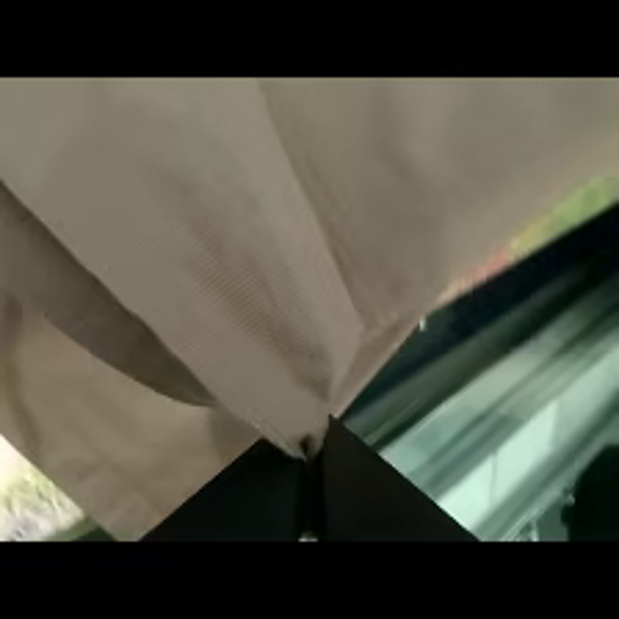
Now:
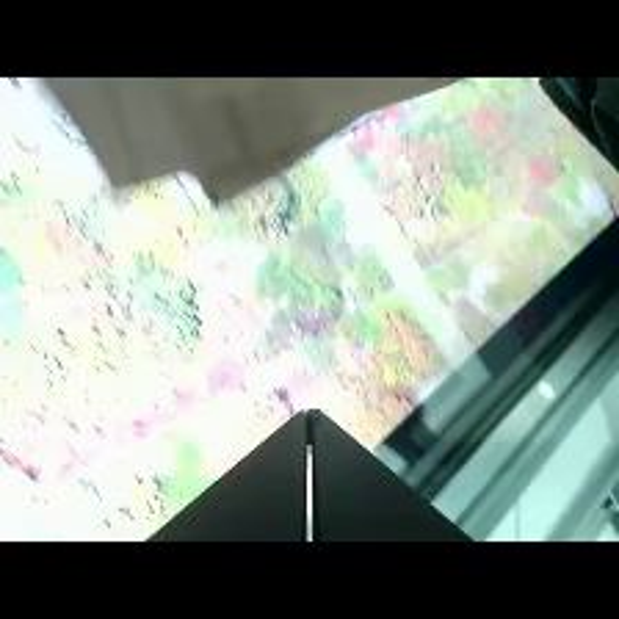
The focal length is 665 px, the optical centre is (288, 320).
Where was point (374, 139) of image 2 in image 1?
out of view
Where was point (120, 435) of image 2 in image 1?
out of view
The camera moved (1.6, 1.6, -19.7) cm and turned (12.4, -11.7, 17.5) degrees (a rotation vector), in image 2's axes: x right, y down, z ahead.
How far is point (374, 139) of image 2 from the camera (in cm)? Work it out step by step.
In image 1: out of view, so can't triangulate
Depth ≈ 55.0 cm
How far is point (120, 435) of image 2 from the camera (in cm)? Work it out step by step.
In image 1: out of view, so can't triangulate
Depth ≈ 39.6 cm
